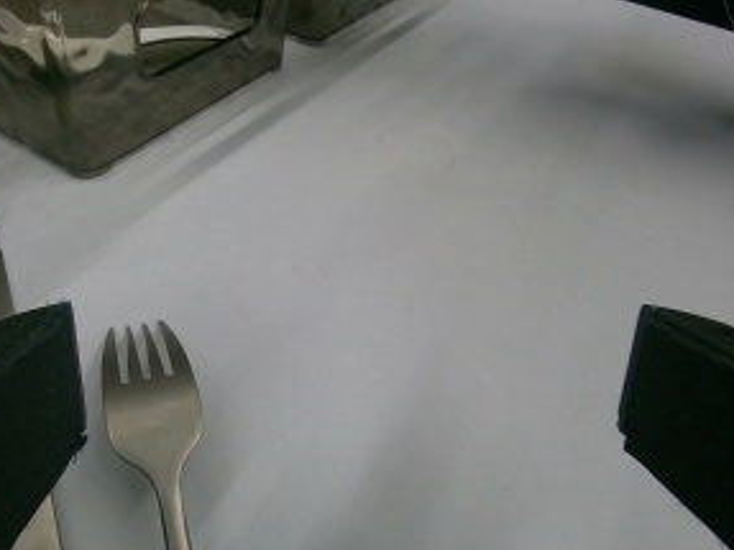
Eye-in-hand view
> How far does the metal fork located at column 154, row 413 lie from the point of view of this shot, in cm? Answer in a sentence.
Its depth is about 13.6 cm.
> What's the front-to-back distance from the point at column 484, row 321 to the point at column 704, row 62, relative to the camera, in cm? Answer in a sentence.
It's 23.6 cm deeper.
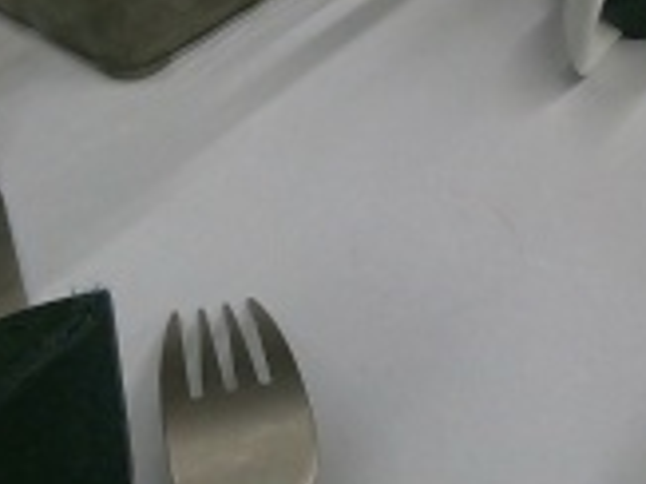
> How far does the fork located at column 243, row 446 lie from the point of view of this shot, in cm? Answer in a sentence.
Its depth is about 14.5 cm.
